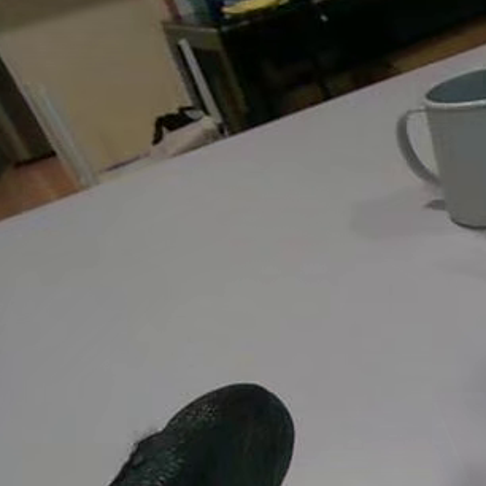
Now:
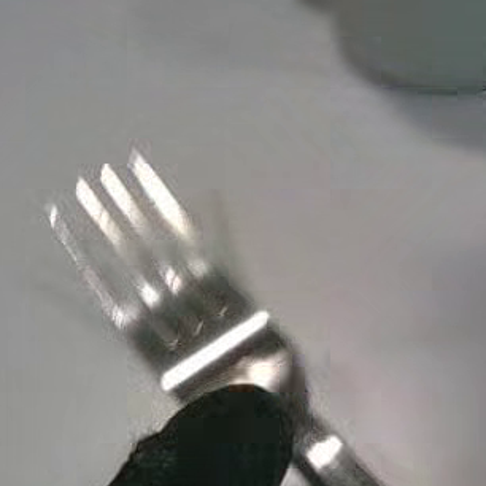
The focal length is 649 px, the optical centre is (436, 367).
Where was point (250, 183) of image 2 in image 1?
[438, 272]
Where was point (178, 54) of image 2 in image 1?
[392, 238]
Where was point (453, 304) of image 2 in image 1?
out of view
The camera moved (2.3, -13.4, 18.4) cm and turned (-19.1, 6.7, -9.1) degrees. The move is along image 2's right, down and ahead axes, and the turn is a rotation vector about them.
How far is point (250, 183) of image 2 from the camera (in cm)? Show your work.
Match in image 1: (438, 272)
Lens distortion: small
Corrected for the turn = (438, 272) rotated by (19.1, -6.7, 9.1) degrees = (393, 25)
Shift in y = 25 - 183 = -158 px
Pixels from centre = 25 - 367 = -342 px
Depth = (focal length * move down - pixels from centre * move ahead) / shift = (649 * (-13.4) - (-342) * 18.4) / (-158) = (-8696.6 - (-6292.8)) / (-158) = -2403.8 / (-158) = 15.2 cm
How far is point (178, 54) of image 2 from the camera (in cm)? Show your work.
Match in image 1: (392, 238)
Lens distortion: small
Corrected for the turn = (392, 238) rotated by (19.1, -6.7, 9.1) degrees = (346, -29)
Shift in x = 346 - 178 = 168 px
Pixels from centre = 346 - 436 = -90 px
Depth = (focal length * move right - pixels from centre * move ahead) / shift = (649 * 2.3 - (-90) * 18.4) / 168 = (1492.7 - (-1656)) / 168 = 3148.7 / 168 = 18.7 cm
